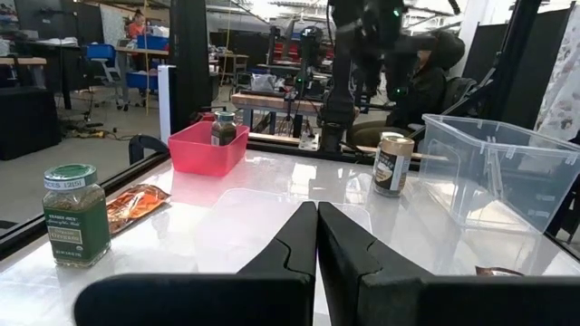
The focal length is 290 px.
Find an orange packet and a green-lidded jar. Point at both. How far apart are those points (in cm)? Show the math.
Orange packet: at (136, 203), depth ≈ 44.1 cm
Green-lidded jar: at (76, 215), depth ≈ 30.1 cm
Gap across the image ≈ 1.4 cm
Depth gap = 44.1 − 30.1 = 14.0 cm
Straight-line distance = √(gap across the image² + depth gap²) = √(1.4² + 14.0²) = 14.1 cm
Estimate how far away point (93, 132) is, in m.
3.476
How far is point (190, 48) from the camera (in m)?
3.020
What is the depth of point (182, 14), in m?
2.872
